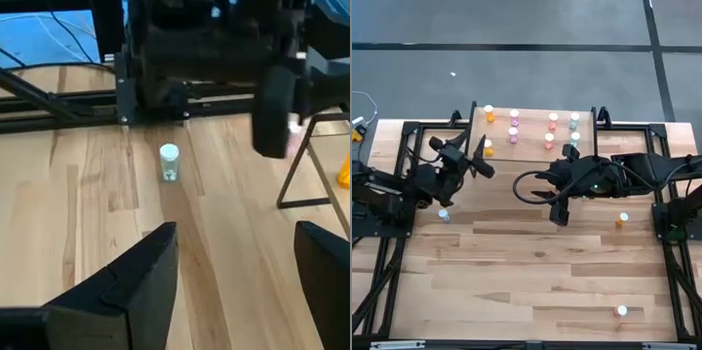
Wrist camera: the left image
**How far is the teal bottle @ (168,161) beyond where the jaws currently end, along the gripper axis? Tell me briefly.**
The approach-axis offset between the TCP and the teal bottle @ (168,161) is 376 mm.

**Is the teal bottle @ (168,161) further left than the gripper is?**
yes

